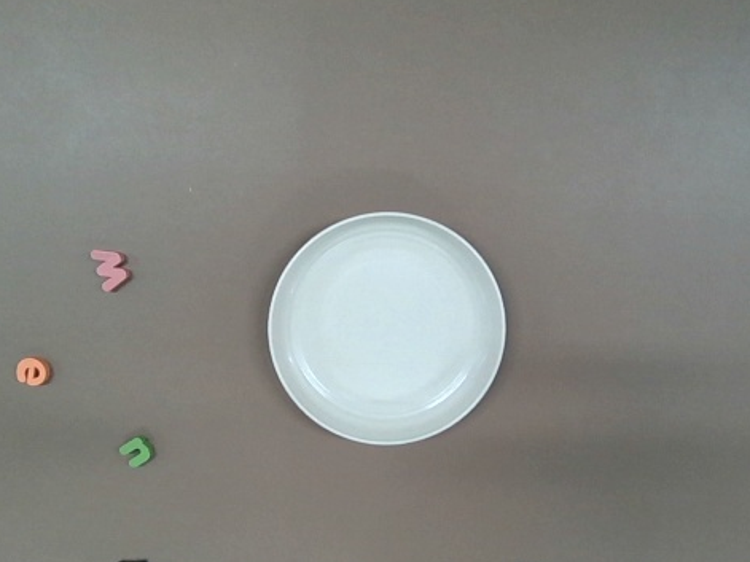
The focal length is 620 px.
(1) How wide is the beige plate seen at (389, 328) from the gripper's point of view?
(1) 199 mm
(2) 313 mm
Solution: 1
